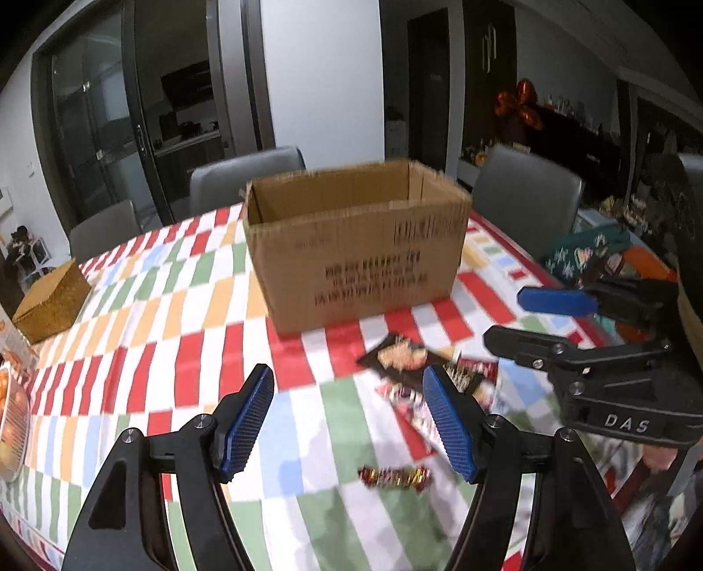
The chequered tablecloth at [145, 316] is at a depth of 37 centimeters.
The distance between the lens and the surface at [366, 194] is 37 centimeters.
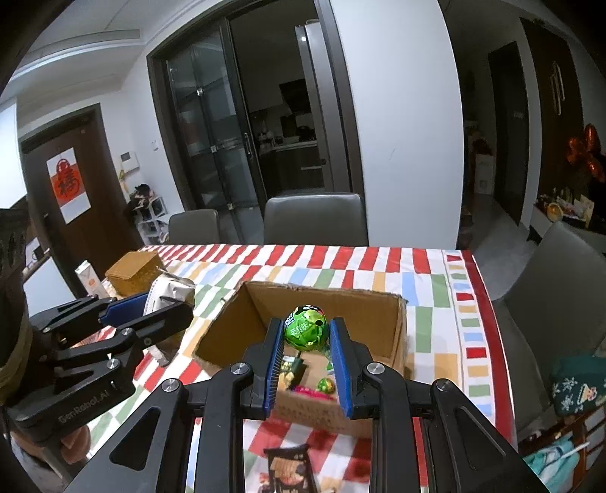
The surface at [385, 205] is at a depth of 133 centimeters.
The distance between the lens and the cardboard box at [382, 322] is 30 centimeters.
